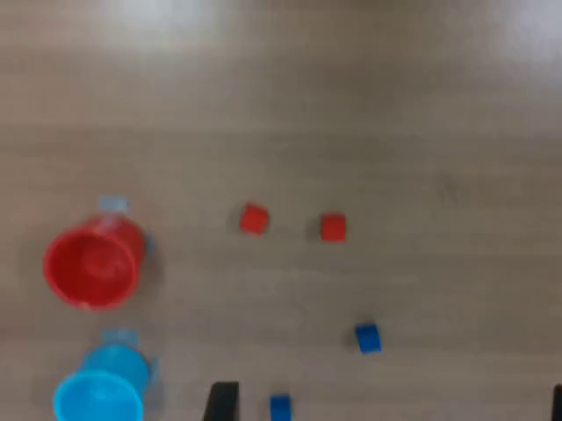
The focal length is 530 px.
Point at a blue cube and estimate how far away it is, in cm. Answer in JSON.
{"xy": [367, 335], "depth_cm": 64.4}
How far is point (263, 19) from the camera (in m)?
0.553
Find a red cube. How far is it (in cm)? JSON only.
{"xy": [332, 230], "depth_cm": 59.9}
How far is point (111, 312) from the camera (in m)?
0.653
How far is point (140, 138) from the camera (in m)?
0.587
